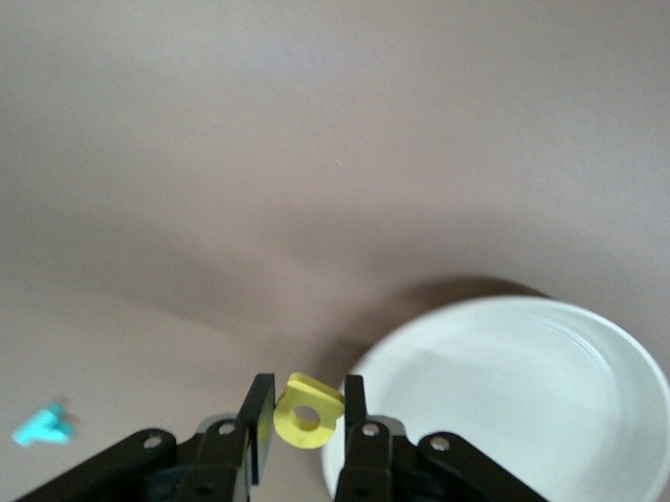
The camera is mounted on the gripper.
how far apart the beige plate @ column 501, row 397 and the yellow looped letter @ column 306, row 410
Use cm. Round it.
They're about 14 centimetres apart.

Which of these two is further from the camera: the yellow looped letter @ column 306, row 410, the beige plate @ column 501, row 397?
The beige plate, I'd say.

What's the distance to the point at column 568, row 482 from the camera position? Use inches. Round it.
It's roughly 10 inches from the lens.

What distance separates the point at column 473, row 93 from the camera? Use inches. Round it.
It's 8 inches away.

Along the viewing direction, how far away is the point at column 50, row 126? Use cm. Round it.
I'd say 21 centimetres.

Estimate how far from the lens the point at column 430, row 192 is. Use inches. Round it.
8 inches, roughly.

